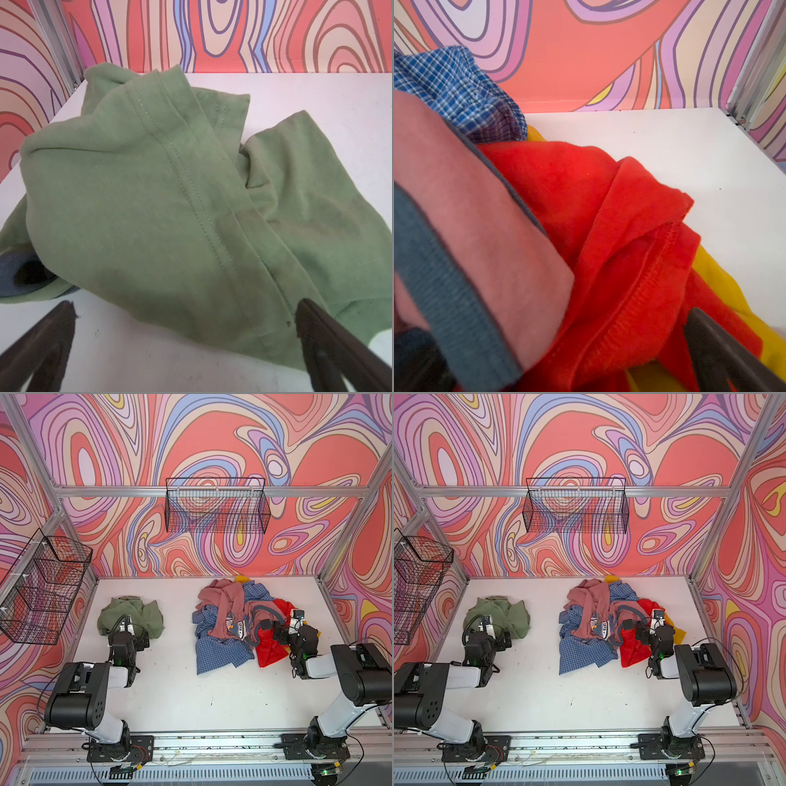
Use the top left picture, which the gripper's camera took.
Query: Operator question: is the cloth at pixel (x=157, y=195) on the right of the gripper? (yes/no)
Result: No
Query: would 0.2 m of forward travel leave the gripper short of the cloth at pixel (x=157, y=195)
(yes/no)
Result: No
